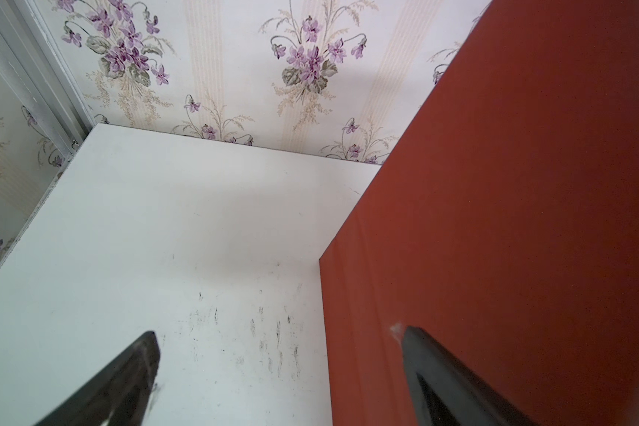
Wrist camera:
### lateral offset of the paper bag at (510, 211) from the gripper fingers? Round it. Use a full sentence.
Taken left-right from the claw, the paper bag at (510, 211) is located 8 cm to the right.

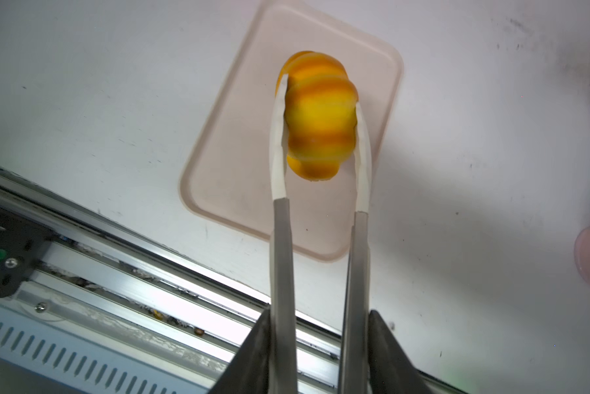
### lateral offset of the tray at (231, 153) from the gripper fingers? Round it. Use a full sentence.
Taken left-right from the claw, the tray at (231, 153) is located 11 cm to the left.

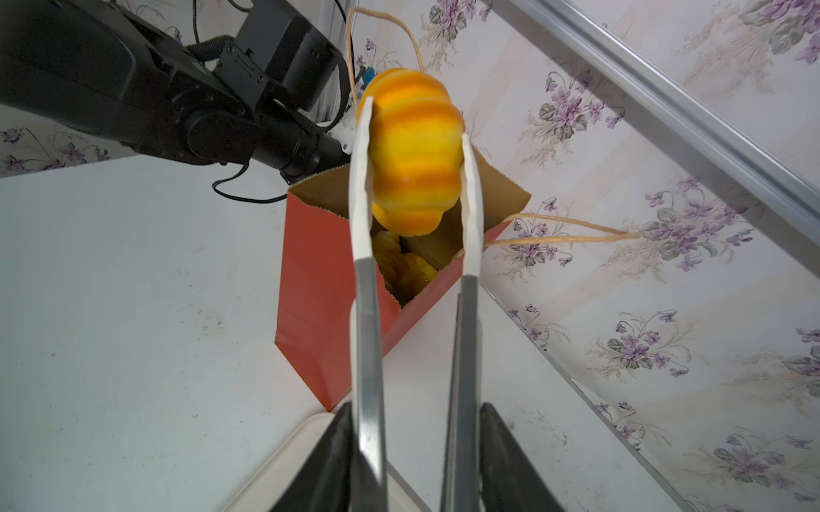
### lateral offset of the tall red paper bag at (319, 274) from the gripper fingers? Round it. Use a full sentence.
Taken left-right from the claw, the tall red paper bag at (319, 274) is located 7 cm to the left.

